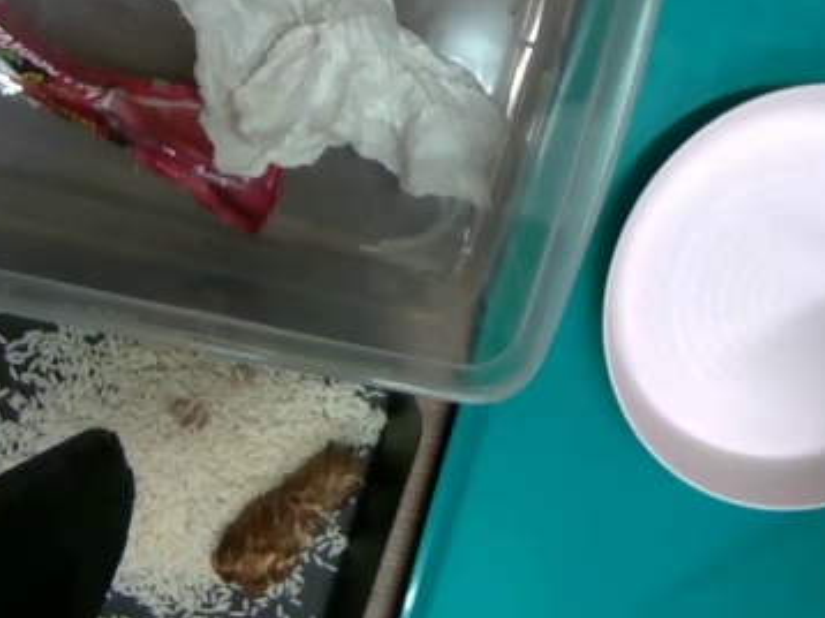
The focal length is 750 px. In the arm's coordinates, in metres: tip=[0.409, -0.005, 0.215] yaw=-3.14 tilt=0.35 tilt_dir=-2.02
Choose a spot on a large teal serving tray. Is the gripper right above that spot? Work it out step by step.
Large teal serving tray: pixel (572, 536)
Where the gripper would land: (404, 214)
Error right in the picture ≈ 0.077 m
Error up in the picture ≈ -0.152 m
Picture right, in the arm's axes = (cos(yaw), sin(yaw)) = (cos(-3.14), sin(-3.14)) = (-1.000, -0.002)
Picture up, in the arm's axes = (-sin(yaw), cos(yaw)) = (0.002, -1.000)
Move = error right × picture right + error up × picture up = 0.077 × (-1.000, -0.002) + (-0.152) × (0.002, -1.000) = (-0.077, 0.152) m
Target = tip + move = (0.409, -0.005) + (-0.077, 0.152) = (0.332, 0.147) m
Distance to move = √((-0.077)² + 0.152²) = 0.170 m
Lined up (within 0.02 m)? 0.170 ≥ 0.02, so no
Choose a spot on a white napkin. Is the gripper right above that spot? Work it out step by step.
White napkin: pixel (321, 79)
Where the gripper would land: (404, 214)
Error right in the picture ≈ -0.031 m
Error up in the picture ≈ 0.053 m
Picture right, in the arm's axes = (cos(yaw), sin(yaw)) = (cos(-3.14), sin(-3.14)) = (-1.000, -0.002)
Picture up, in the arm's axes = (-sin(yaw), cos(yaw)) = (0.002, -1.000)
Move = error right × picture right + error up × picture up = -0.031 × (-1.000, -0.002) + 0.053 × (0.002, -1.000) = (0.031, -0.053) m
Target = tip + move = (0.409, -0.005) + (0.031, -0.053) = (0.440, -0.058) m
Distance to move = √(0.031² + (-0.053)²) = 0.061 m
Lined up (within 0.02 m)? 0.061 ≥ 0.02, so no
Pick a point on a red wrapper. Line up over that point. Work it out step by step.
Red wrapper: pixel (137, 111)
Where the gripper would land: (404, 214)
Error right in the picture ≈ -0.092 m
Error up in the picture ≈ 0.041 m
Picture right, in the arm's axes = (cos(yaw), sin(yaw)) = (cos(-3.14), sin(-3.14)) = (-1.000, -0.002)
Picture up, in the arm's axes = (-sin(yaw), cos(yaw)) = (0.002, -1.000)
Move = error right × picture right + error up × picture up = -0.092 × (-1.000, -0.002) + 0.041 × (0.002, -1.000) = (0.092, -0.041) m
Target = tip + move = (0.409, -0.005) + (0.092, -0.041) = (0.501, -0.046) m
Distance to move = √(0.092² + (-0.041)²) = 0.101 m
Lined up before moving (within 0.02 m)? 0.101 ≥ 0.02, so no
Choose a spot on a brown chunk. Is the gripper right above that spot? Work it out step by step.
Brown chunk: pixel (270, 531)
Where the gripper would land: (404, 214)
Error right in the picture ≈ -0.055 m
Error up in the picture ≈ -0.128 m
Picture right, in the arm's axes = (cos(yaw), sin(yaw)) = (cos(-3.14), sin(-3.14)) = (-1.000, -0.002)
Picture up, in the arm's axes = (-sin(yaw), cos(yaw)) = (0.002, -1.000)
Move = error right × picture right + error up × picture up = -0.055 × (-1.000, -0.002) + (-0.128) × (0.002, -1.000) = (0.055, 0.128) m
Target = tip + move = (0.409, -0.005) + (0.055, 0.128) = (0.464, 0.123) m
Distance to move = √(0.055² + 0.128²) = 0.139 m
Lined up (within 0.02 m)? 0.139 ≥ 0.02, so no
